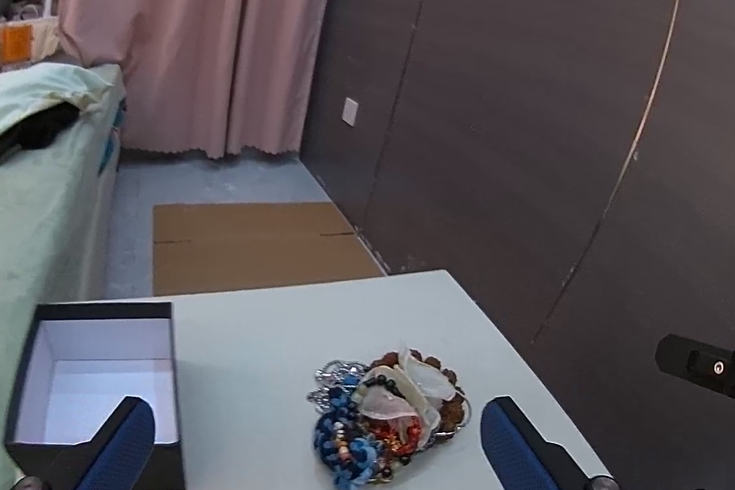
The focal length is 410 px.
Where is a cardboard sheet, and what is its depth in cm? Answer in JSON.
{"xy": [206, 248], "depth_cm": 119.1}
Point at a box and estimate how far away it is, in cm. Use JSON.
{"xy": [88, 355], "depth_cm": 27.5}
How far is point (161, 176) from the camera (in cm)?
152.5
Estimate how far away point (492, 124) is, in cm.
78.7
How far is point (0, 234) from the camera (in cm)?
38.6
